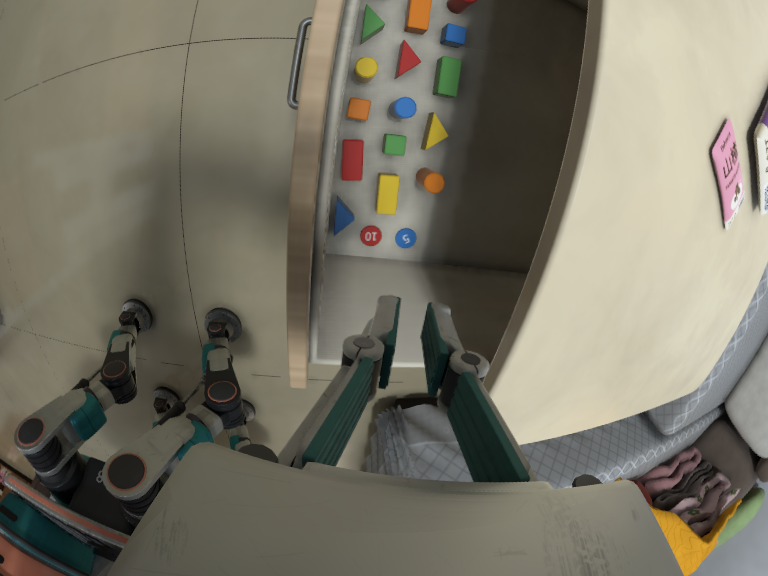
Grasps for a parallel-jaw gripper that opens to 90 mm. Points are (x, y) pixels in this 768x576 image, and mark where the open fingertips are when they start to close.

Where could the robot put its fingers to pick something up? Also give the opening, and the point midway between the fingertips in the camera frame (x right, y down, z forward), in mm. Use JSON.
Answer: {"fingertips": [[383, 109], [418, 108]], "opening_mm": 49, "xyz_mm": [24, -247, 382]}

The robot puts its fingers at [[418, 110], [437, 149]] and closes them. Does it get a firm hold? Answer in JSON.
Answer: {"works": false, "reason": "blocked"}

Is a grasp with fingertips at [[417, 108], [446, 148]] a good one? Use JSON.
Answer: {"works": false, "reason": "blocked"}

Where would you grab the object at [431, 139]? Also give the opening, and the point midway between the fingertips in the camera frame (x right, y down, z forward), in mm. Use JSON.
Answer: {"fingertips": [[418, 128], [449, 136]], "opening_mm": 50, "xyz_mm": [75, -232, 424]}

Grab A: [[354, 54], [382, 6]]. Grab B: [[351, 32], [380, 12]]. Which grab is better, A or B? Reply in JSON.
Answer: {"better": "B", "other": "blocked"}

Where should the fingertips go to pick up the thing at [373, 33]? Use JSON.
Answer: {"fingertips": [[355, 26], [389, 32]]}

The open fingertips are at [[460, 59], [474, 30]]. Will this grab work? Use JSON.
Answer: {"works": false, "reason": "slips"}

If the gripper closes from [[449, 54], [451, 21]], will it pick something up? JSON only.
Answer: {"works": true}

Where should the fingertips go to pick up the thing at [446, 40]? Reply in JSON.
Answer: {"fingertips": [[433, 33], [466, 42]]}

